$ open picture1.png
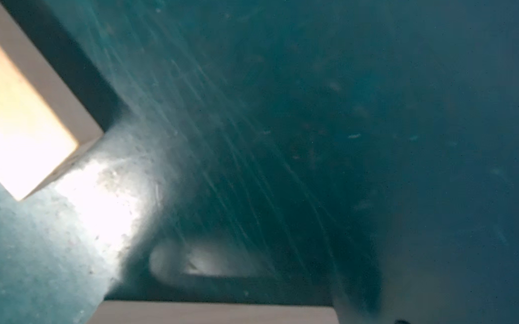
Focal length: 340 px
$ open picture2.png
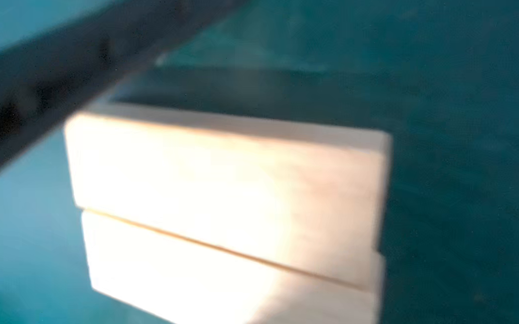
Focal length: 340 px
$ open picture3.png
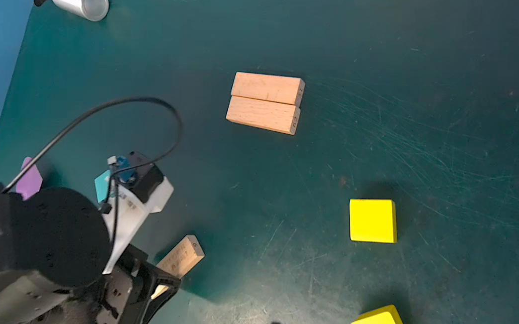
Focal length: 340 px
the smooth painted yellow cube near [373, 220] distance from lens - 26.3 cm
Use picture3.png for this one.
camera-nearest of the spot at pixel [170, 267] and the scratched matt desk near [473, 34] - the scratched matt desk near [473, 34]
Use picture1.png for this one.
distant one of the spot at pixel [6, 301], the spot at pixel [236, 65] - the spot at pixel [6, 301]
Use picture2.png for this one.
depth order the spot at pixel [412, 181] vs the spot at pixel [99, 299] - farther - the spot at pixel [99, 299]
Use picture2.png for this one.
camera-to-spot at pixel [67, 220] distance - 11.7 cm
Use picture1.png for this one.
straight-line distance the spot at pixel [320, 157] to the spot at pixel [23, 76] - 7.8 cm
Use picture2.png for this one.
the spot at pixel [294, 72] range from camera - 7.3 cm
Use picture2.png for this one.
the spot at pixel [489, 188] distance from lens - 6.7 cm
